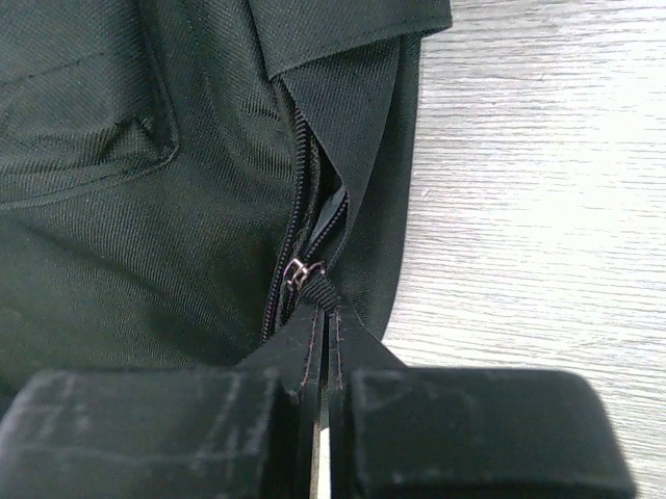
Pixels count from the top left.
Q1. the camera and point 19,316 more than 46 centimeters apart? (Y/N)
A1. N

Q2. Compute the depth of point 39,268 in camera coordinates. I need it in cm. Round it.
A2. About 19 centimeters

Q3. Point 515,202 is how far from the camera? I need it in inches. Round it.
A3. About 6 inches

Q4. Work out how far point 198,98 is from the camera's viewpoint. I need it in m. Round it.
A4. About 0.15 meters

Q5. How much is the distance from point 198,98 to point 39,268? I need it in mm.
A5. About 118 millimeters

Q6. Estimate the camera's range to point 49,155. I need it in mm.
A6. About 162 millimeters

